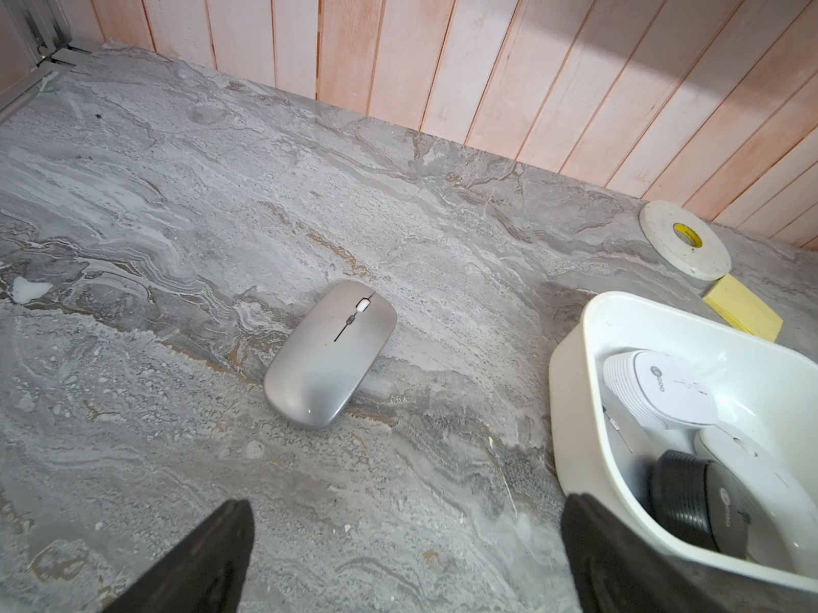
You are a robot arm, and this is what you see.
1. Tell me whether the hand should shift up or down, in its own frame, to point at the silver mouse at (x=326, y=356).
down
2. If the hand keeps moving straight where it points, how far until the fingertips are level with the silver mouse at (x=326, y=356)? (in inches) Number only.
4.9
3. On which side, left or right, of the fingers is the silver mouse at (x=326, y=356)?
left
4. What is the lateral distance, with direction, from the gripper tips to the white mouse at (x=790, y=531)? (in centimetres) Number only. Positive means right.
+25.7
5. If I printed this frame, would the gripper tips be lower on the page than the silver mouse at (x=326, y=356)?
yes
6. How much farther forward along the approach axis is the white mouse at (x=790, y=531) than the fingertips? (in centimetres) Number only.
8.1
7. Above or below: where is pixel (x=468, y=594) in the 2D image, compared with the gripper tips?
below
